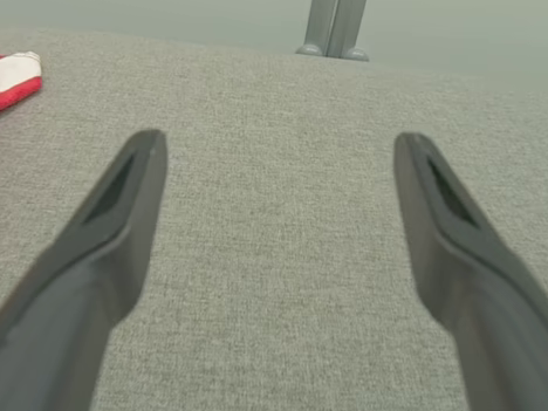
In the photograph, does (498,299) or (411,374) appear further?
(411,374)

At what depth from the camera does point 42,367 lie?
0.219ft

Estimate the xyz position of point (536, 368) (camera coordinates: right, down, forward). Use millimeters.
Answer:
(29, 17, 65)

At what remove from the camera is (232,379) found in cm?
21.5

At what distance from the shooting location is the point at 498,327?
70 mm

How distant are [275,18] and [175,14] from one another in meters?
0.136

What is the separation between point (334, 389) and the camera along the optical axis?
219mm

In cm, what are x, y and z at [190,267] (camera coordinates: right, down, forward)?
(-3.5, 2.6, 24.8)

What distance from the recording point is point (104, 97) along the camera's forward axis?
34.2 cm

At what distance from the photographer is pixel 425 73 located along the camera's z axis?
44.1 centimetres

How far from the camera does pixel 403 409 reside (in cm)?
21.7

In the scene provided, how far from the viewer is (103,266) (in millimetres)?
77

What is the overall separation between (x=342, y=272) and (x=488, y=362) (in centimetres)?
18.8

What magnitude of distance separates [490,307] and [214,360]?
0.161 metres

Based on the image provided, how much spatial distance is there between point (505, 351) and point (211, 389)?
15.8cm

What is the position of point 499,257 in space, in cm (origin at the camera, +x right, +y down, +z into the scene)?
(3.0, 0.7, 7.7)

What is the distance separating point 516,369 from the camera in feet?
0.217

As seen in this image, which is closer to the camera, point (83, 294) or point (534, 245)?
point (83, 294)

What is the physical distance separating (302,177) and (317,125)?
2.22 inches

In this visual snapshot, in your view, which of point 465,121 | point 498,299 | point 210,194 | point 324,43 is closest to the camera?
point 498,299

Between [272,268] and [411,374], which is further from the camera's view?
[272,268]

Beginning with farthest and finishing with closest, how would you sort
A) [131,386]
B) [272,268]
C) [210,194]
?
[210,194] > [272,268] > [131,386]

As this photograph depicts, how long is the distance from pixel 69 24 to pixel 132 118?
483 millimetres
